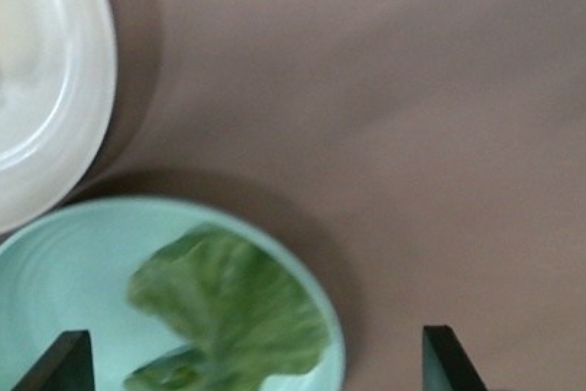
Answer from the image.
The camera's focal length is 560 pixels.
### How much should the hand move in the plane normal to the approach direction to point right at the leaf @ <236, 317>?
left by 1.9 cm; down by 5.1 cm

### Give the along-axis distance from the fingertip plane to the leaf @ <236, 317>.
12.0 cm

